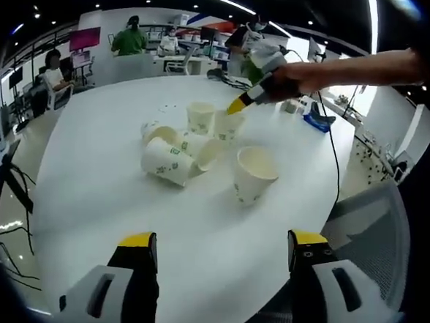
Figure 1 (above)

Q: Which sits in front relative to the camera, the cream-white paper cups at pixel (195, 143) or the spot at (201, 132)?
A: The cream-white paper cups at pixel (195, 143).
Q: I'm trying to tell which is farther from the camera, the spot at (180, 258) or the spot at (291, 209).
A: The spot at (291, 209).
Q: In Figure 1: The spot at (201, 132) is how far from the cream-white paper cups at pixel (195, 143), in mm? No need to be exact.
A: 106 millimetres.
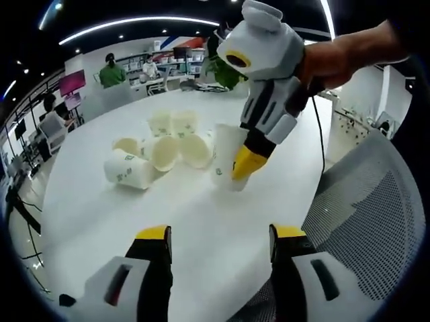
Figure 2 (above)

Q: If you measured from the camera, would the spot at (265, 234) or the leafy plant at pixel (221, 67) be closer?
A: The spot at (265, 234).
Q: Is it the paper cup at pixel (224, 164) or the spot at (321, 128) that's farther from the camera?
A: The spot at (321, 128).
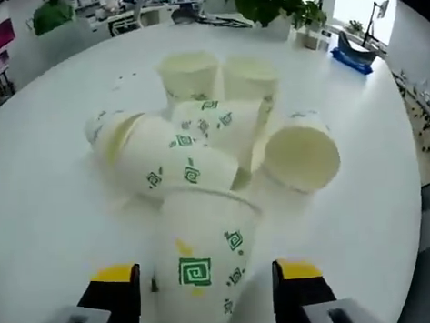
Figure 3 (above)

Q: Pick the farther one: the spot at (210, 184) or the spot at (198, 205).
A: The spot at (210, 184).
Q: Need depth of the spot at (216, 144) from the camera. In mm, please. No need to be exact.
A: 151 millimetres.
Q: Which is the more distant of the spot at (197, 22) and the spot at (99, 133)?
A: The spot at (197, 22).
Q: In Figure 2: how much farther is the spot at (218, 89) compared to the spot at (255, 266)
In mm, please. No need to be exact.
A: 830 millimetres.
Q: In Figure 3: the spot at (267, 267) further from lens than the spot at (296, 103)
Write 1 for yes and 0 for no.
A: 0
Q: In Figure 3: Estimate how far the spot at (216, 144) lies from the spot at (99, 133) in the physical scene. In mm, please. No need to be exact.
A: 98 millimetres.
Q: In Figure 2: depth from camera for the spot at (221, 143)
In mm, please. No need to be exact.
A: 173 millimetres.
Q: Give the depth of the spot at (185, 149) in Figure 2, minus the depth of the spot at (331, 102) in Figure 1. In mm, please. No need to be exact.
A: -2039 millimetres.
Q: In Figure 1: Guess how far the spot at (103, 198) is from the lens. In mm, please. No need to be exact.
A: 223 millimetres.
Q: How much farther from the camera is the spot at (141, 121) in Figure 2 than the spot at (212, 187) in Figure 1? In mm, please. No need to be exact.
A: 228 millimetres.
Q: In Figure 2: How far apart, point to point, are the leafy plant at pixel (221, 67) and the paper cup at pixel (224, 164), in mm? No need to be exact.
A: 722 millimetres.
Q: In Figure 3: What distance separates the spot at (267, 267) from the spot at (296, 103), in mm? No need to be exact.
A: 260 millimetres.
